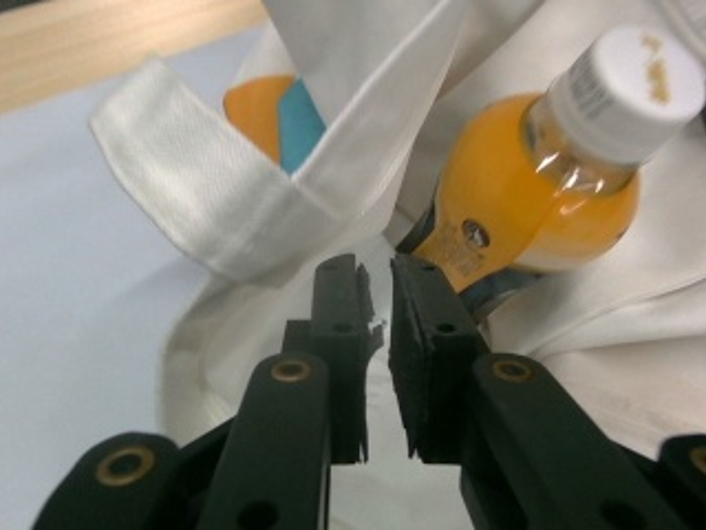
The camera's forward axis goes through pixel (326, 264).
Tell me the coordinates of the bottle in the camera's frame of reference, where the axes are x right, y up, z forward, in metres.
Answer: [0.059, 0.017, 0.136]
